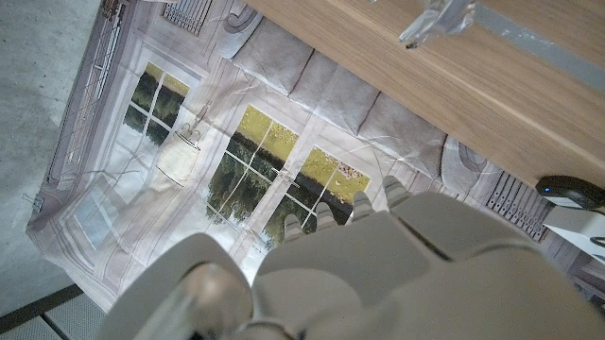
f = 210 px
camera depth of the spot at pixel x=124, y=261 ... 556 mm
est. distance the spot at pixel x=124, y=261 to the spot at pixel x=65, y=122 ... 460 mm
the spot at pixel x=201, y=110 depth ... 567 mm
the spot at pixel x=484, y=72 depth from viewpoint ... 263 mm
camera range to the spot at pixel x=358, y=118 ... 474 mm
greater camera distance (the spot at pixel x=436, y=113, the spot at pixel x=65, y=122) ... the spot at pixel x=65, y=122
depth reading for the spot at pixel x=278, y=27 ... 519 mm
direct distance the spot at pixel x=436, y=113–the spot at pixel x=278, y=27 ... 404 mm
